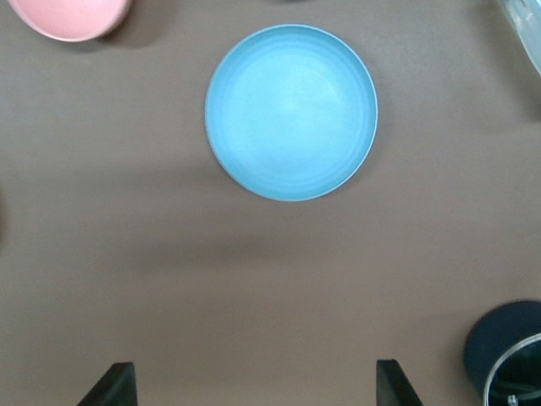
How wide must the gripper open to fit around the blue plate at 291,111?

20.3 centimetres.

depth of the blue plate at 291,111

48.7 centimetres.

